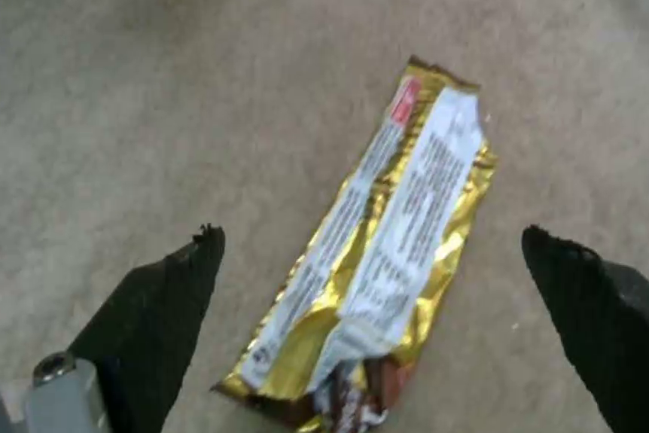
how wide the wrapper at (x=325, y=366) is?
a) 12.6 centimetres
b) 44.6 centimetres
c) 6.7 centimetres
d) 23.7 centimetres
c)
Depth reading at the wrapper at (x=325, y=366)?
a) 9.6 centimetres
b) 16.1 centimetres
b)
